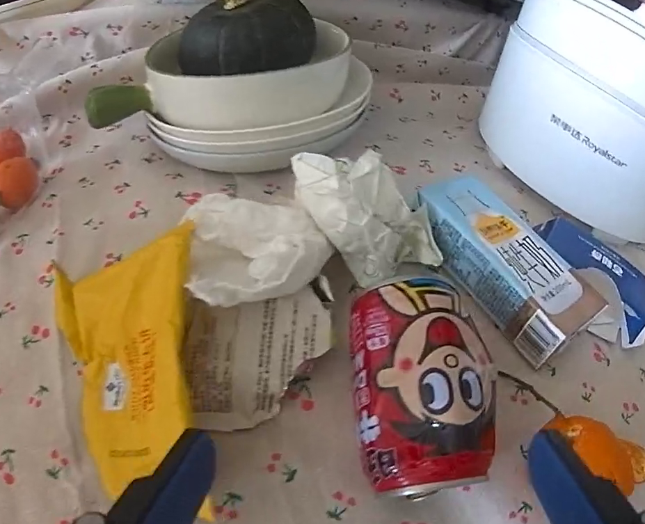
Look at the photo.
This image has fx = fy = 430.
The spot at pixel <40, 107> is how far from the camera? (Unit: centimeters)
29.9 cm

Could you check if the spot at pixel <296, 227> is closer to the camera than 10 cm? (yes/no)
No

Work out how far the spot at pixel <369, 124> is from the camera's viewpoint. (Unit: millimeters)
357 mm

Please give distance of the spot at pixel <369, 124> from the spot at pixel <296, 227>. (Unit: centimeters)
19.3 cm

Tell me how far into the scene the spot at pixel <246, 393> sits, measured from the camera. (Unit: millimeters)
178 mm

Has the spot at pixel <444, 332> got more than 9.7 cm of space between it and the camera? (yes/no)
Yes

